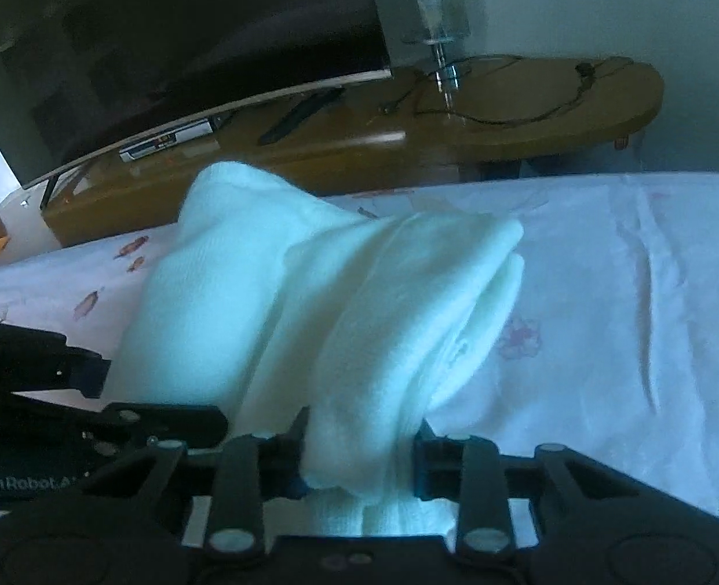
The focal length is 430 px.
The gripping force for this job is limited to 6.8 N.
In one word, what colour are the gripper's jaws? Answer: Black
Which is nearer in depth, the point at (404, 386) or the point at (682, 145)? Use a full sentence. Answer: Weighing the point at (404, 386) against the point at (682, 145) for camera distance, the nearer is the point at (404, 386).
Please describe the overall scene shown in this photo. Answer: A black gripper holds a folded, pale cloth above a light surface covered with a patterned sheet. Behind it stands a brown wooden table with a rounded end, with a large dark screen and some cables.
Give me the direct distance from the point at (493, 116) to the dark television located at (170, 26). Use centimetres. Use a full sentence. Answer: The direct distance between the point at (493, 116) and the dark television located at (170, 26) works out to 59 centimetres.
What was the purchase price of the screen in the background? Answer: The price of the screen cannot be determined from the photo.
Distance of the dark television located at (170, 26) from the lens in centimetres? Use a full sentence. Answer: The depth of the dark television located at (170, 26) is 64 centimetres.
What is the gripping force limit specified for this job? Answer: 6.8 N
